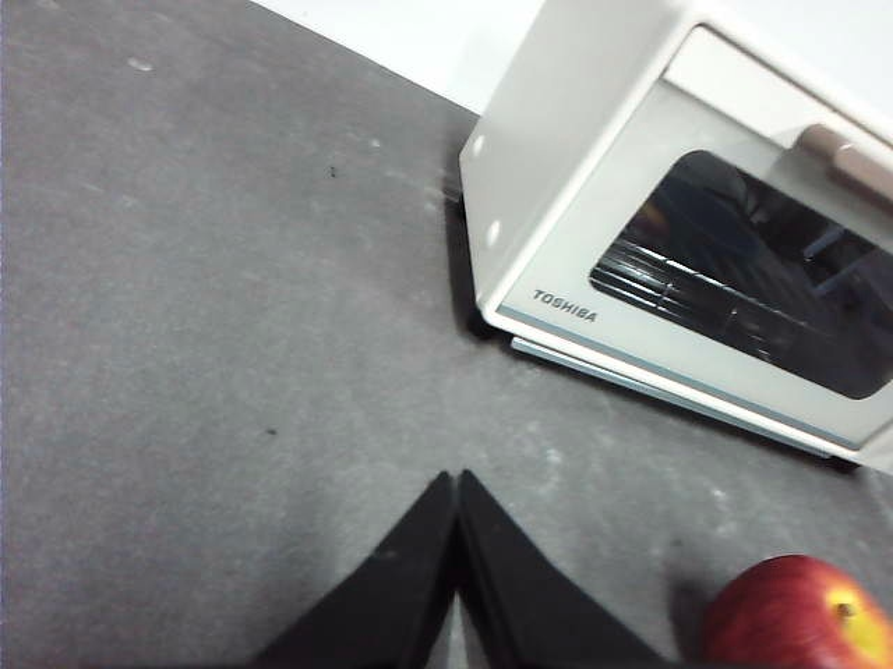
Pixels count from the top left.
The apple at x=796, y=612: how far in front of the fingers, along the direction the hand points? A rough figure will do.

9 centimetres

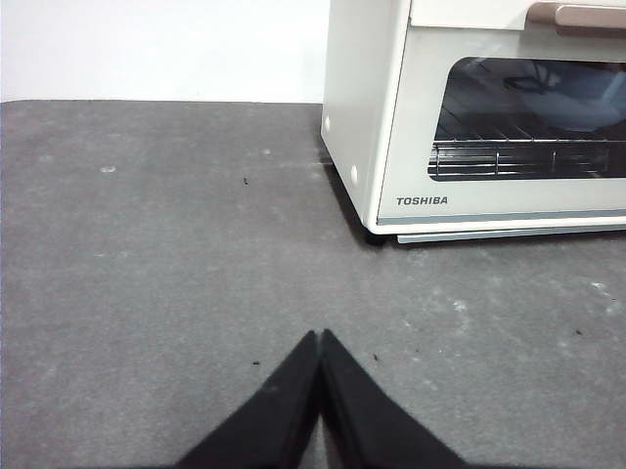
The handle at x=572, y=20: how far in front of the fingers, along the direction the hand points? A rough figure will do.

18 centimetres

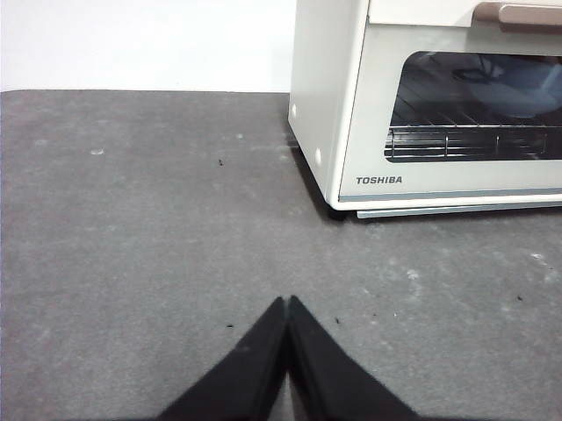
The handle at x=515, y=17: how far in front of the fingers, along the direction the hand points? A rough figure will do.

18 centimetres

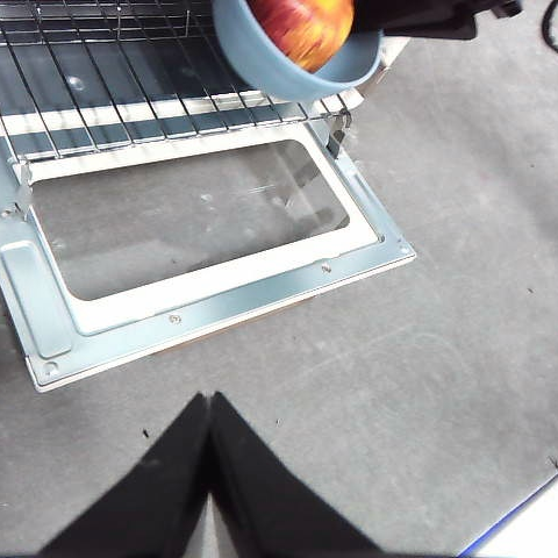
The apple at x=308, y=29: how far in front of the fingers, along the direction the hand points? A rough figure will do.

26 centimetres

